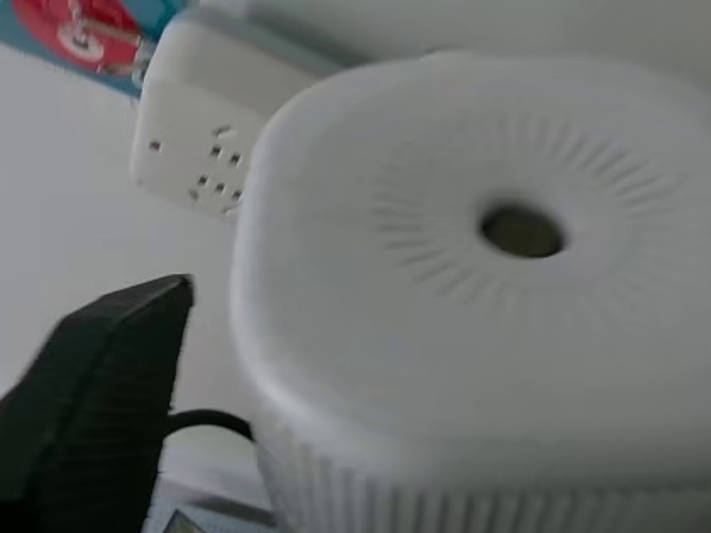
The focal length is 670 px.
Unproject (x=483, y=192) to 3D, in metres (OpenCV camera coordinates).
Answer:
(0.014, -0.008, 0.073)

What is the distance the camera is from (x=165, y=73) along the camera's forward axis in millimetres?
193

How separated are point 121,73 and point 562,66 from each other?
7.60 inches

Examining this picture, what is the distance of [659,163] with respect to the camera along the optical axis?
0.243 ft

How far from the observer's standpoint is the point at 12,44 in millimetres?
231

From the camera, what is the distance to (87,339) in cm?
7.4

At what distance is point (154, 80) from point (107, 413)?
146 millimetres

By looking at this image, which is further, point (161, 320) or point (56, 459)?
point (161, 320)

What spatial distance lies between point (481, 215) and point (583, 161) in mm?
15

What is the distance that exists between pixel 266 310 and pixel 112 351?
0.02m

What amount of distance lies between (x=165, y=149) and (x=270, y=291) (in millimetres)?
171

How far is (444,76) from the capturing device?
8.2cm

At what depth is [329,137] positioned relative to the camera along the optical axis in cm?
7.5

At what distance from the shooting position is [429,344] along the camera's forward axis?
6.1 cm

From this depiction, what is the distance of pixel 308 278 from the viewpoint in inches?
2.49

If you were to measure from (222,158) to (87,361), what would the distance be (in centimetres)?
15.4

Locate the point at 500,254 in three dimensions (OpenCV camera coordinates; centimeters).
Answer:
(1.5, -0.1, 6.8)

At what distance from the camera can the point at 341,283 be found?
0.06 metres

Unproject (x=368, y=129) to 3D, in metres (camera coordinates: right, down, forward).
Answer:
(0.002, -0.016, 0.078)
